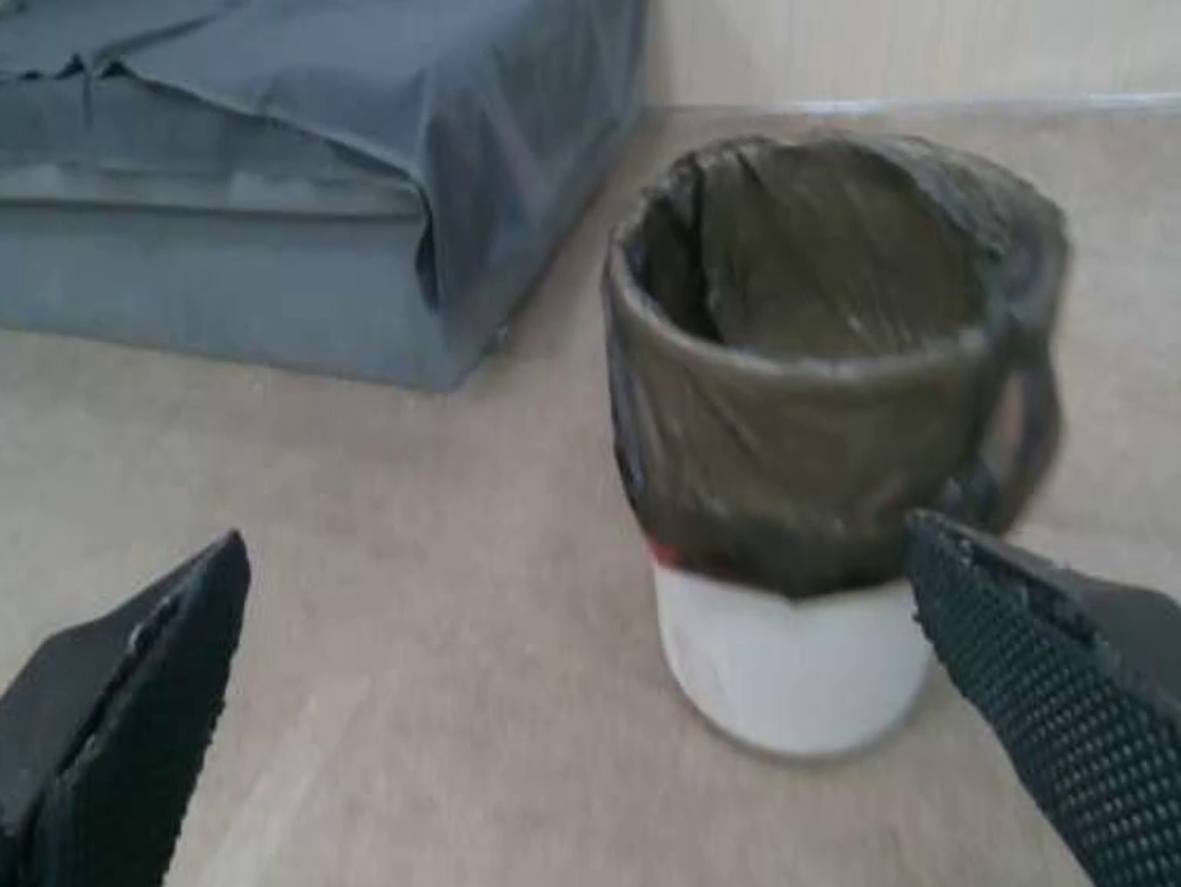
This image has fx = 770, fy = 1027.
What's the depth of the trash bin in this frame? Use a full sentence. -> Relative to the camera, the trash bin sits at a depth of 54.5 cm.
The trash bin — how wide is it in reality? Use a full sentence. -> Width-wise, the trash bin comes in at 24.5 cm.
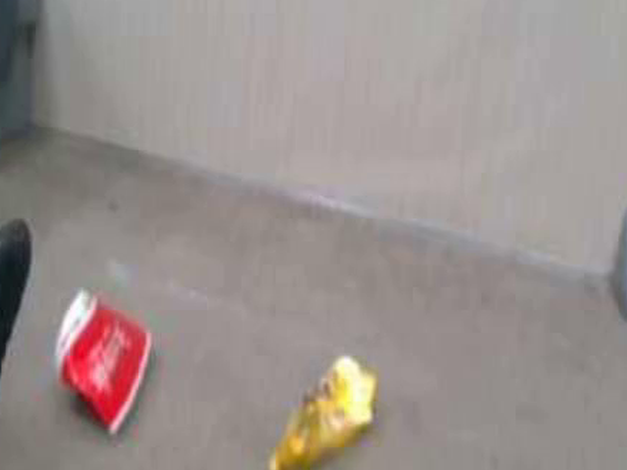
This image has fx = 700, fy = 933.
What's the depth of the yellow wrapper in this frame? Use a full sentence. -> Relative to the camera, the yellow wrapper sits at a depth of 78.1 cm.
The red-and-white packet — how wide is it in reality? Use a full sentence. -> Width-wise, the red-and-white packet comes in at 9.5 cm.
